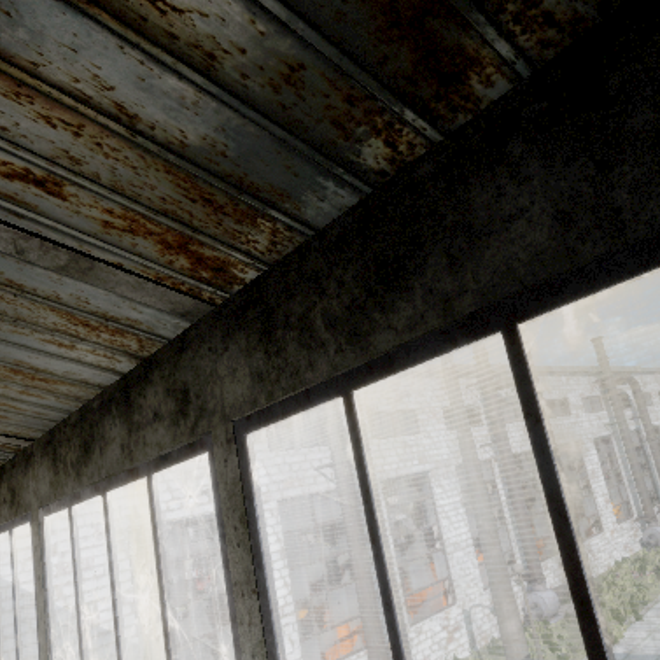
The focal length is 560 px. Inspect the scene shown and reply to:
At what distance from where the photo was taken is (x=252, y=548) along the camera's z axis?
246 cm

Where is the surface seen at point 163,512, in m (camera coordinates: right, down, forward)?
(-4.31, 4.85, 15.16)

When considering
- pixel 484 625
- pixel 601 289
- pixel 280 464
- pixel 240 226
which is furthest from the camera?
pixel 484 625

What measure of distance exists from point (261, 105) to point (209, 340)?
1359 mm

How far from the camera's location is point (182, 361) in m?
3.02

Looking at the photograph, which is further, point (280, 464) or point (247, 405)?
point (280, 464)

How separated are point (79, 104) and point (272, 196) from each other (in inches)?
25.1

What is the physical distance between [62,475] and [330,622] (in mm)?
18793

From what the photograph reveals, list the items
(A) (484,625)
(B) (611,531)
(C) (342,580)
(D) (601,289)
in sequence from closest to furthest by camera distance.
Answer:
(D) (601,289)
(A) (484,625)
(B) (611,531)
(C) (342,580)

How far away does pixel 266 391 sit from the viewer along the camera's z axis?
2.42 m

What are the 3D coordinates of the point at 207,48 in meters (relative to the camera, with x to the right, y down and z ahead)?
(-0.32, -0.75, 1.58)

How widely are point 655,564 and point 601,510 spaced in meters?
5.05

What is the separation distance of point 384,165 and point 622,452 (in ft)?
124

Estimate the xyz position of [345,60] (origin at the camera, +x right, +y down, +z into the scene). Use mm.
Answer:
(52, -731, 1569)

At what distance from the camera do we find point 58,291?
9.15ft

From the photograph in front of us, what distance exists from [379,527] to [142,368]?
2.01m

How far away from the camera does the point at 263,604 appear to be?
2.37m

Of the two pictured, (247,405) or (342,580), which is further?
(342,580)

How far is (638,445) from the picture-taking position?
36.9 meters

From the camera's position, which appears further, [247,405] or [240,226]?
[247,405]

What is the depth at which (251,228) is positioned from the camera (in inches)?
88.7

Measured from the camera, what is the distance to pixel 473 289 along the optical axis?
1.63 metres

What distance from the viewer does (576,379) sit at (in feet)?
108
